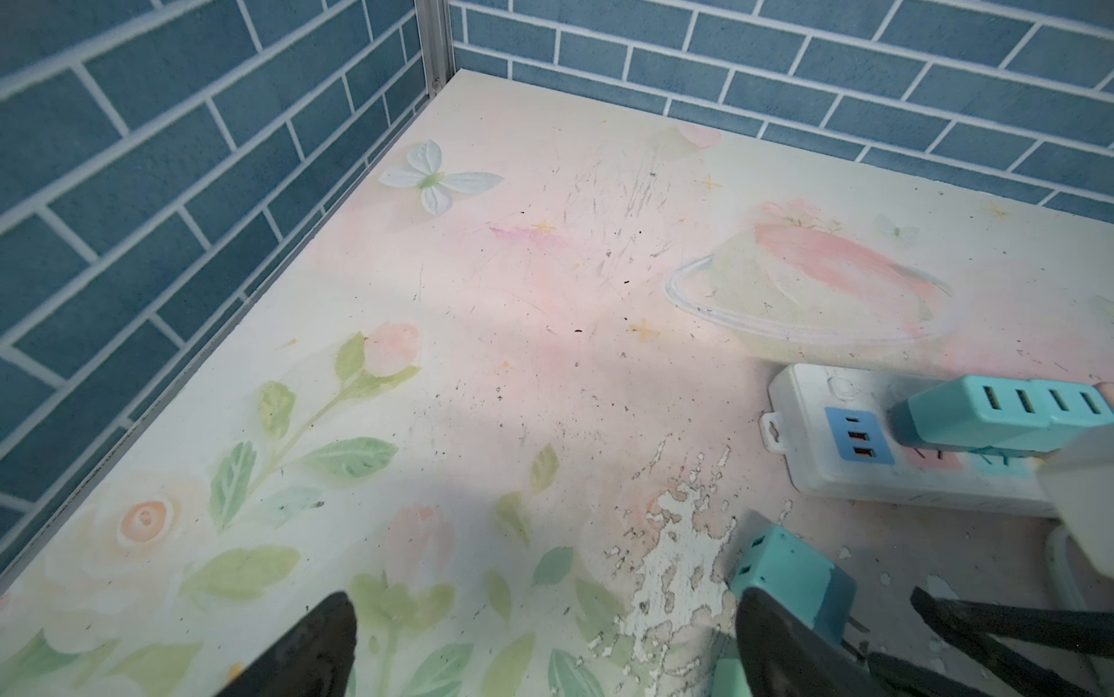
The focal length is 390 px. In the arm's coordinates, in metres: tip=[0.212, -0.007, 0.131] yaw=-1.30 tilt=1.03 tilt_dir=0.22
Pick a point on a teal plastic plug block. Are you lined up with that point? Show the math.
Teal plastic plug block: at (972, 412)
Where the gripper would land, going straight down: (513, 628)
Error right in the picture ≈ 0.233 m
Error up in the picture ≈ 0.088 m
Picture right, in the arm's axes = (cos(yaw), sin(yaw)) = (cos(-1.30), sin(-1.30)) = (0.267, -0.964)
Picture up, in the arm's axes = (-sin(yaw), cos(yaw)) = (0.964, 0.267)
Move = error right * picture right + error up * picture up = 0.233 * (0.267, -0.964) + 0.088 * (0.964, 0.267) = (0.147, -0.201) m
Goal = tip + move = (0.212, -0.007) + (0.147, -0.201) = (0.359, -0.208) m
Distance to move = sqrt(0.147^2 + (-0.201)^2) = 0.249 m
Lined up (within 0.02 m)? 0.249 >= 0.02, so no
